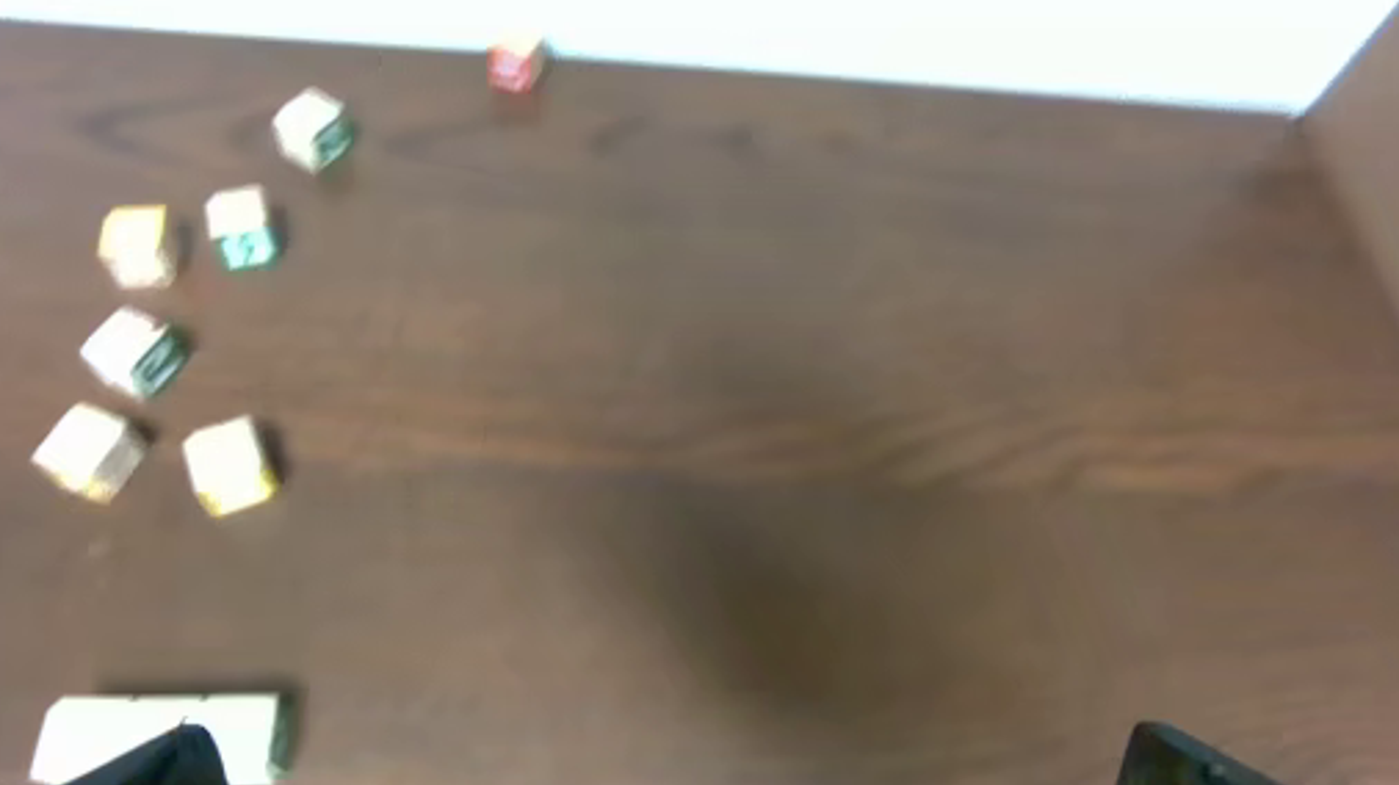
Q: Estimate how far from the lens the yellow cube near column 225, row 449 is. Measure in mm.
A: ~443 millimeters
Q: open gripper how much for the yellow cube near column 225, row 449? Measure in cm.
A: ~3.5 centimeters
